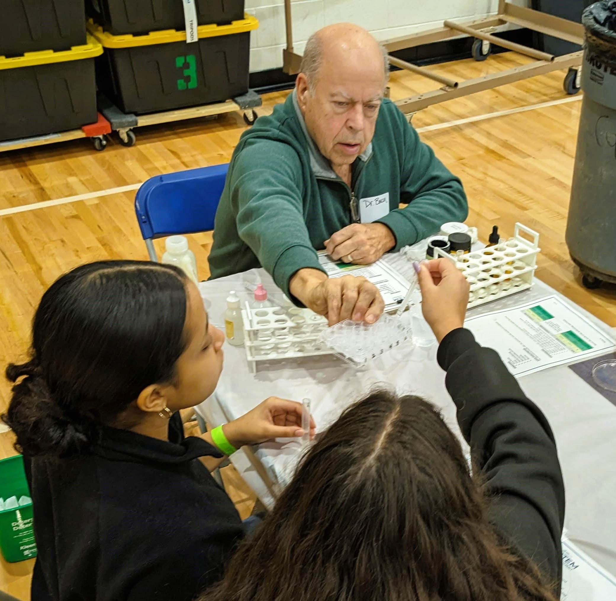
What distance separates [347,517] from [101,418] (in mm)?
495

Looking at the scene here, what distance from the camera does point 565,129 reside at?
4.29 meters

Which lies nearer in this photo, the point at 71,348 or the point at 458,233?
the point at 71,348

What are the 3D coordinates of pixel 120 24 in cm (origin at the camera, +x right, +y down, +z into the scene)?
(-101, -148, 388)

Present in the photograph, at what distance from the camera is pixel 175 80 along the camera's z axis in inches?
164

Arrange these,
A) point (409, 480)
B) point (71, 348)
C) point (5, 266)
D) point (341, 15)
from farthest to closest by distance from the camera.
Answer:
point (341, 15) → point (5, 266) → point (71, 348) → point (409, 480)

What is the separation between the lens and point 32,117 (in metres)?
3.95

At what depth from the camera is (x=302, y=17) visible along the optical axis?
471 centimetres

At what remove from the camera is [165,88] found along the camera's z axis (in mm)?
4180

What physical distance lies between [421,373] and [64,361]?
2.17ft

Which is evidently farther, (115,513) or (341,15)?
(341,15)

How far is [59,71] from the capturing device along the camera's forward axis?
3.87m

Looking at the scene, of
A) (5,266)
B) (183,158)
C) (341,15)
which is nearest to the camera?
(5,266)

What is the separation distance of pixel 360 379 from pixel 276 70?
12.6ft

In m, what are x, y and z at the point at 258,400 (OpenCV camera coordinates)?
(-0.09, 0.18, 1.33)

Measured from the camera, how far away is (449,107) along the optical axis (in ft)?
15.2

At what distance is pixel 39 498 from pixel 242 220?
807mm

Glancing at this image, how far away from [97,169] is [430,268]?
9.93 feet

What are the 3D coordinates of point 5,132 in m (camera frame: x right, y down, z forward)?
(-1.65, -0.92, 3.94)

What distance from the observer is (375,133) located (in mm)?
1933

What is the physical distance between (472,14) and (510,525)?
16.4 feet

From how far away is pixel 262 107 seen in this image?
181 inches
